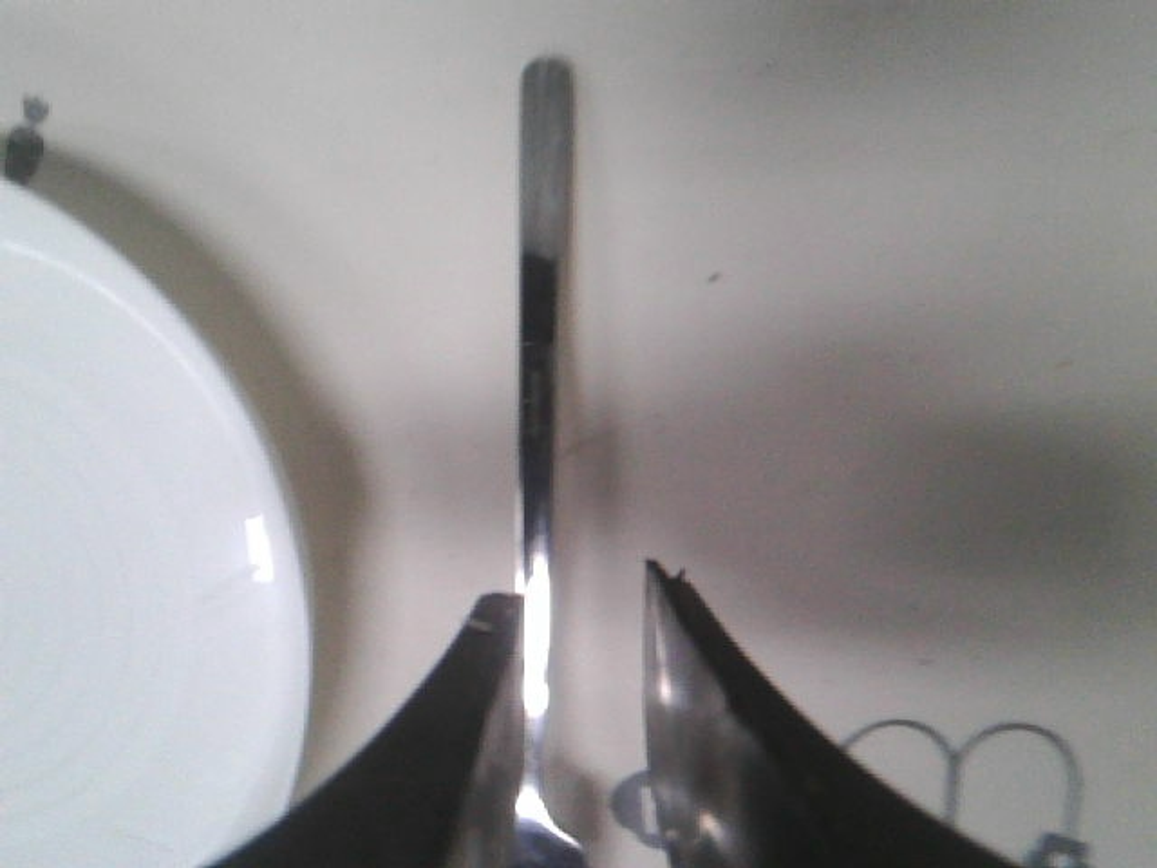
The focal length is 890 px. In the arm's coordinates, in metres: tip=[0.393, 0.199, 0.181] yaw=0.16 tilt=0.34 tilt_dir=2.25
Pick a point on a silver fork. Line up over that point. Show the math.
Silver fork: pixel (536, 471)
Spot straight below the gripper: (646, 556)
Offset right in the image ≈ -0.021 m
Offset up in the image ≈ 0.018 m
Image right, in the arm's axes = (cos(yaw), sin(yaw)) = (cos(0.16), sin(0.16)) = (0.987, 0.159)
Image up, in the arm's axes = (-sin(yaw), cos(yaw)) = (-0.159, 0.987)
Move = offset right × image right + offset up × image up = -0.021 × (0.987, 0.159) + 0.018 × (-0.159, 0.987) = (-0.024, 0.014) m
New position = tip + move = (0.393, 0.199) + (-0.024, 0.014) = (0.369, 0.213) m
Length of the move = √((-0.024)² + 0.014²) = 0.028 m
Lined up already (within 0.02 m)? 0.028 ≥ 0.02, so no
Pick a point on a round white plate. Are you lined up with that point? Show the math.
Round white plate: pixel (154, 624)
Spot straight below the gripper: (646, 556)
Offset right in the image ≈ -0.101 m
Offset up in the image ≈ -0.013 m
Image right, in the arm's axes = (cos(yaw), sin(yaw)) = (cos(0.16), sin(0.16)) = (0.987, 0.159)
Image up, in the arm's axes = (-sin(yaw), cos(yaw)) = (-0.159, 0.987)
Move = offset right × image right + offset up × image up = -0.101 × (0.987, 0.159) + (-0.013) × (-0.159, 0.987) = (-0.098, -0.029) m
New position = tip + move = (0.393, 0.199) + (-0.098, -0.029) = (0.295, 0.170) m
Length of the move = √((-0.098)² + (-0.029)²) = 0.102 m
Lined up (within 0.02 m)? 0.102 ≥ 0.02, so no
